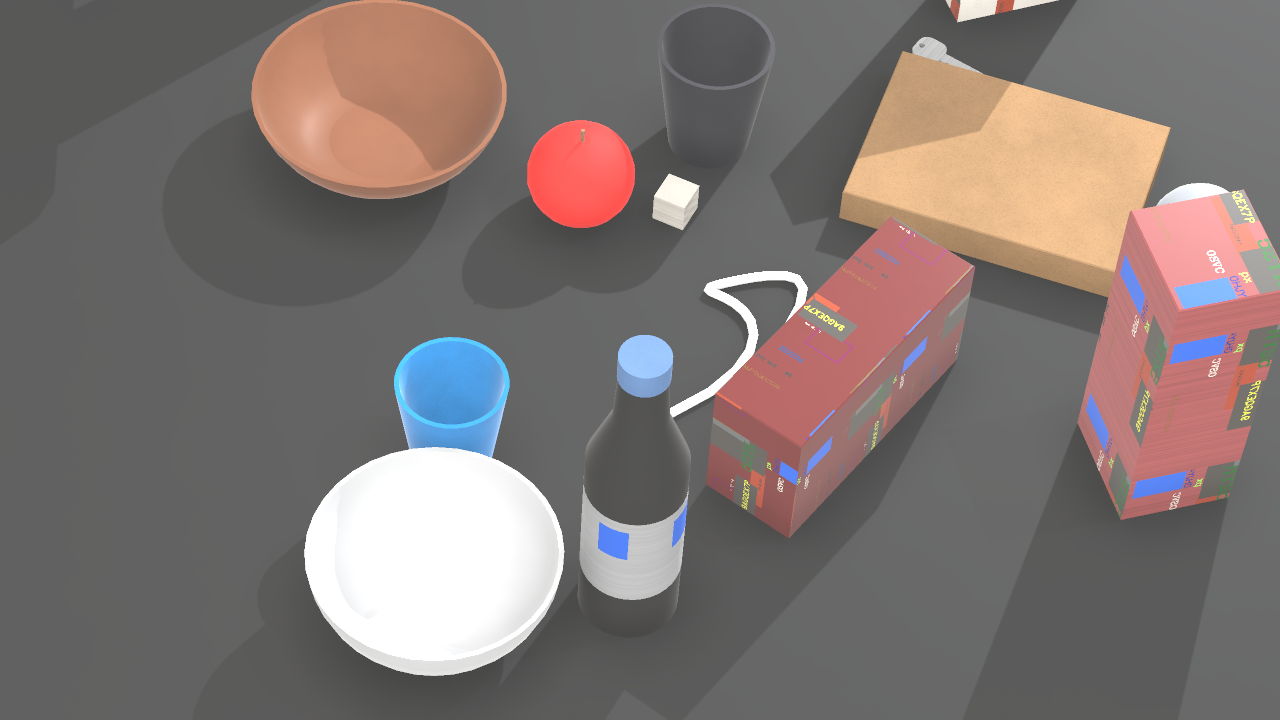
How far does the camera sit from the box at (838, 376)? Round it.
2.0 meters
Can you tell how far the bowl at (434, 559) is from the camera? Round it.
2.0 meters
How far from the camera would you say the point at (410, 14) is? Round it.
2.2 meters
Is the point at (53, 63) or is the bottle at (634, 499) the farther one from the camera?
the point at (53, 63)
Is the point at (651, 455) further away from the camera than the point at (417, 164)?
no
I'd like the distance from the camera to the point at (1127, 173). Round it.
2.2 meters
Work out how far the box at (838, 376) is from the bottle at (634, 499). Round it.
0.2 meters
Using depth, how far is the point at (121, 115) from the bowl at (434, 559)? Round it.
0.4 meters
